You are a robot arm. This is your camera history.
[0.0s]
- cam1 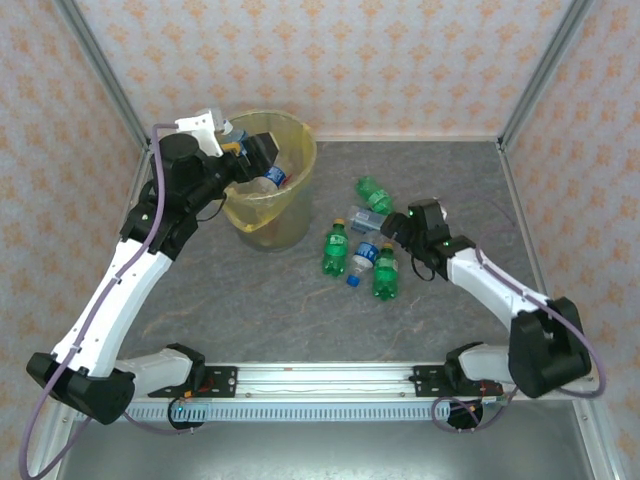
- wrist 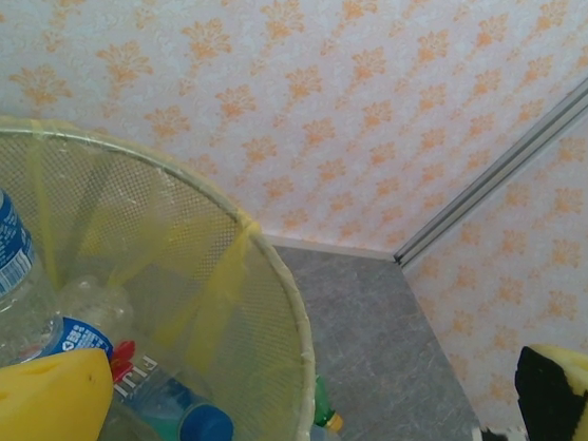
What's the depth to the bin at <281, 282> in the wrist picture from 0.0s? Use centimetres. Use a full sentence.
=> The bin at <281, 282> in the wrist picture from 0.0s sits 28.6 centimetres from the camera.
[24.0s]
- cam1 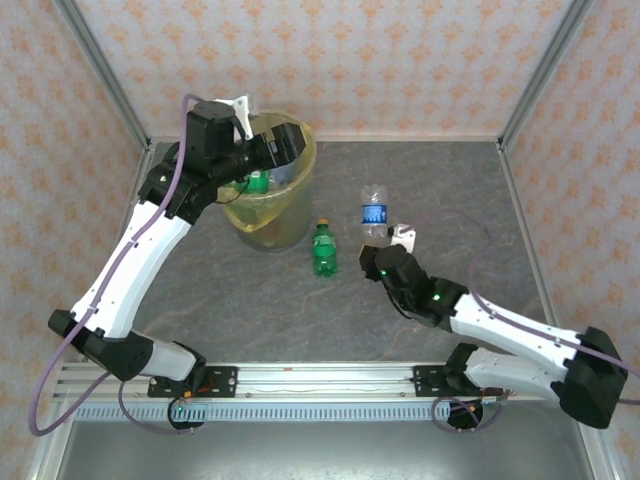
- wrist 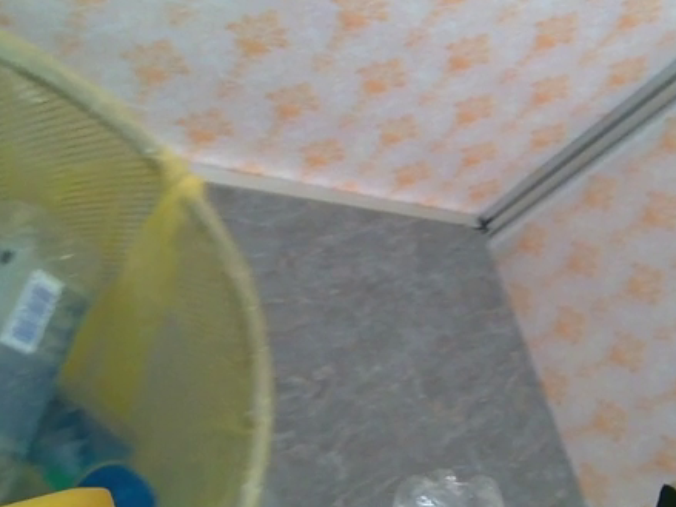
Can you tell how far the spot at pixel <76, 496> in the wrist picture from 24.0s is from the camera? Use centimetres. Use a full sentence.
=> The estimated depth of the spot at pixel <76, 496> in the wrist picture from 24.0s from the camera is 8.7 centimetres.
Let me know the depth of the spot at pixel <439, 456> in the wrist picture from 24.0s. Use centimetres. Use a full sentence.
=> The camera's distance to the spot at pixel <439, 456> in the wrist picture from 24.0s comes out to 62.9 centimetres.
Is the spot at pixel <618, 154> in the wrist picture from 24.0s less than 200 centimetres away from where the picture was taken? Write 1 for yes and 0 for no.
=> 1
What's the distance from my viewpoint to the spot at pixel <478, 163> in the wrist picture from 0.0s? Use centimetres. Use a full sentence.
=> The distance between the lens and the spot at pixel <478, 163> in the wrist picture from 0.0s is 81.3 centimetres.
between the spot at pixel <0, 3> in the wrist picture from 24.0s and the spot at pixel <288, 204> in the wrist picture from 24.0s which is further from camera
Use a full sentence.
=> Out of the spot at pixel <0, 3> in the wrist picture from 24.0s and the spot at pixel <288, 204> in the wrist picture from 24.0s, the one further from the camera is the spot at pixel <288, 204> in the wrist picture from 24.0s.
